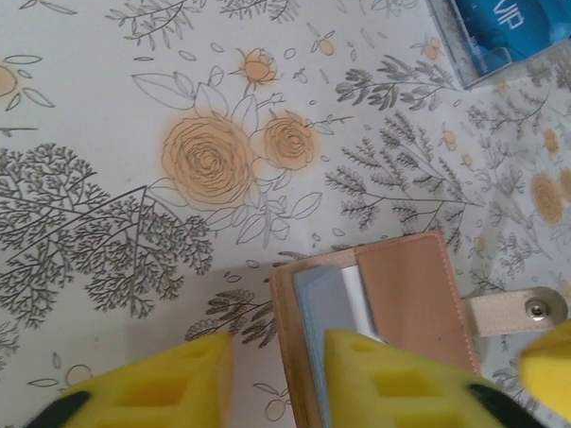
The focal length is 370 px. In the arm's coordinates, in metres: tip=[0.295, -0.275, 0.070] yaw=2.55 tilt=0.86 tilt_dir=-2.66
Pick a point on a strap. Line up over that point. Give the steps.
Strap: pixel (534, 308)
Going straight down, the gripper lands at: (210, 339)
Gap right in the picture: about 0.164 m
Gap up in the picture: about 0.010 m
Picture right, in the arm's axes = (cos(yaw), sin(yaw)) = (cos(2.55), sin(2.55)) = (-0.830, 0.558)
Picture up, in the arm's axes = (-sin(yaw), cos(yaw)) = (-0.558, -0.830)
Move = gap right * picture right + gap up * picture up = 0.164 * (-0.830, 0.558) + 0.010 * (-0.558, -0.830) = (-0.142, 0.083) m
Target = tip + move = (0.295, -0.275) + (-0.142, 0.083) = (0.153, -0.192) m
Length of the move = sqrt((-0.142)^2 + 0.083^2) = 0.164 m
Lined up already (within 0.02 m)? 0.164 >= 0.02, so no
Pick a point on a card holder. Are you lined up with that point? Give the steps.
Card holder: pixel (421, 315)
Going straight down, the gripper lands at: (210, 339)
Gap right in the picture: about 0.105 m
Gap up in the picture: about 0.008 m
Picture right, in the arm's axes = (cos(yaw), sin(yaw)) = (cos(2.55), sin(2.55)) = (-0.830, 0.558)
Picture up, in the arm's axes = (-sin(yaw), cos(yaw)) = (-0.558, -0.830)
Move = gap right * picture right + gap up * picture up = 0.105 * (-0.830, 0.558) + 0.008 * (-0.558, -0.830) = (-0.092, 0.052) m
Target = tip + move = (0.295, -0.275) + (-0.092, 0.052) = (0.203, -0.223) m
Length of the move = sqrt((-0.092)^2 + 0.052^2) = 0.106 m
Lined up (within 0.02 m)? 0.106 >= 0.02, so no
